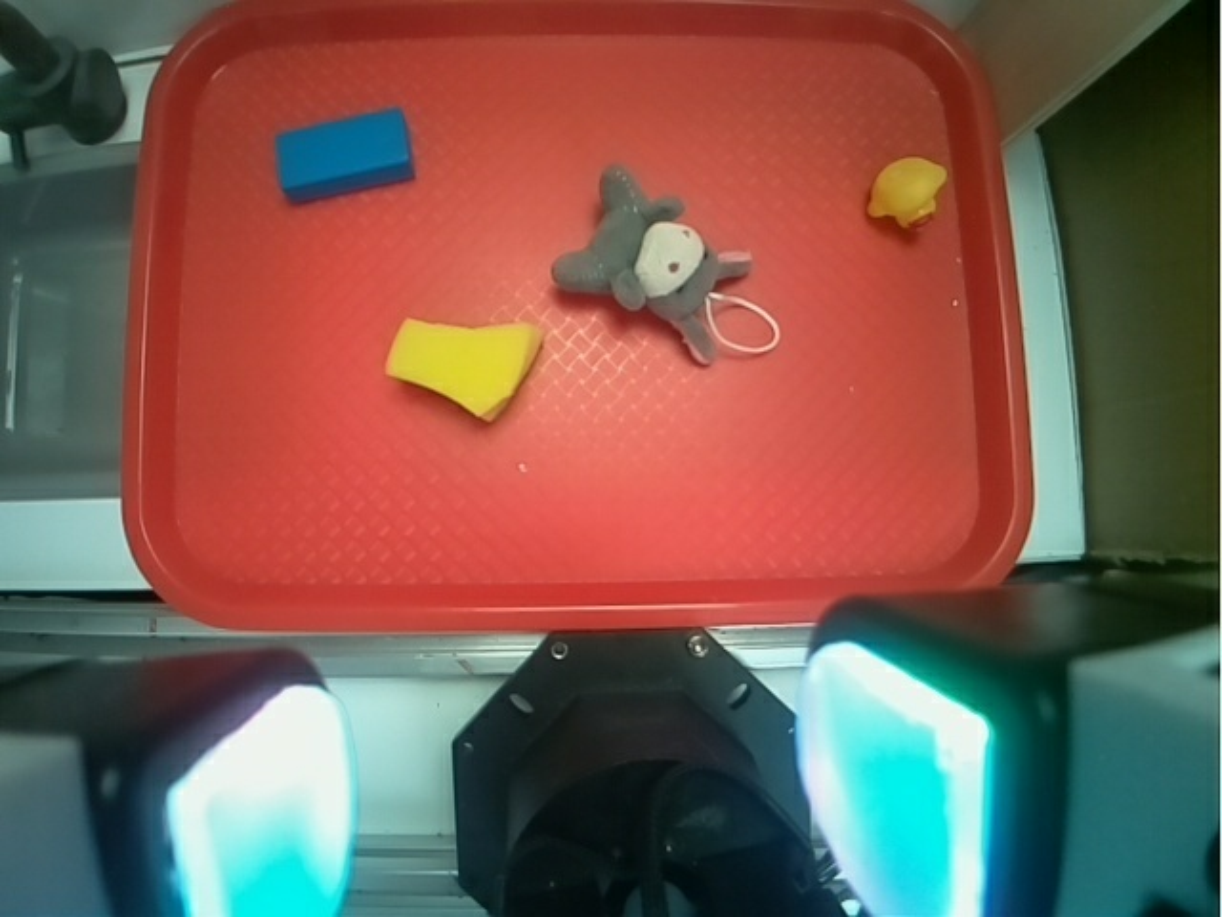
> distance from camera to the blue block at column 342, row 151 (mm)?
288
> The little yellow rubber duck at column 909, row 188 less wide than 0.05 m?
Yes.
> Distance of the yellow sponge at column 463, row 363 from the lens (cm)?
28.1
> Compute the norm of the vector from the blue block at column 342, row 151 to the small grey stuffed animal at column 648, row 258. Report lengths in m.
0.153
